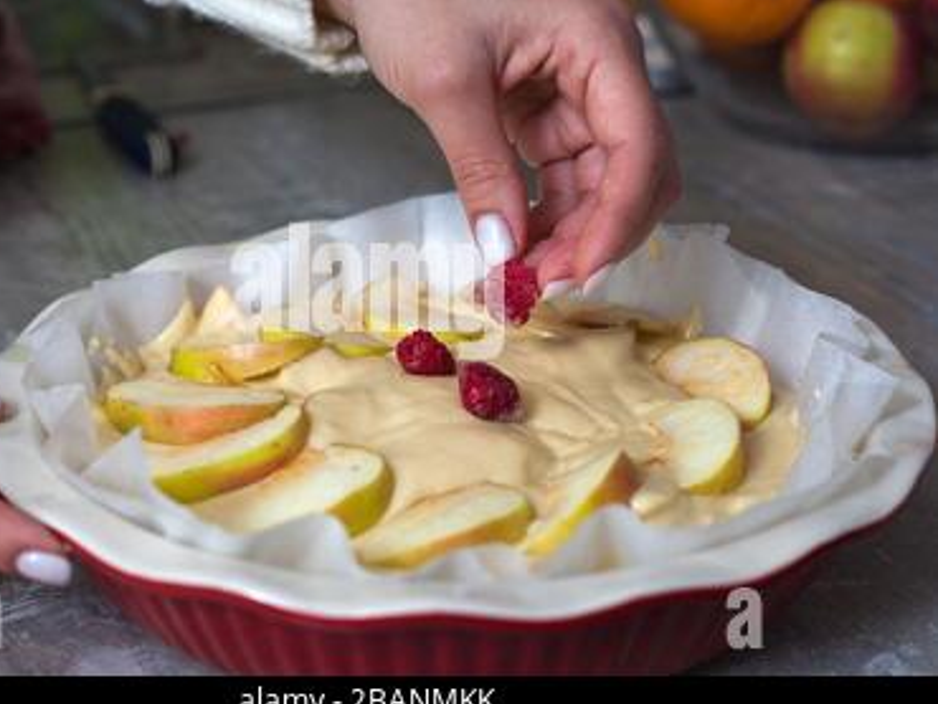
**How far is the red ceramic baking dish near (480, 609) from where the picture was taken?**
About 63 centimetres.

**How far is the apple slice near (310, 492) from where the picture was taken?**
About 70 centimetres.

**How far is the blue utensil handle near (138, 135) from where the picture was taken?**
About 111 centimetres.

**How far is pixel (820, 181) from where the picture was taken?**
About 111 centimetres.

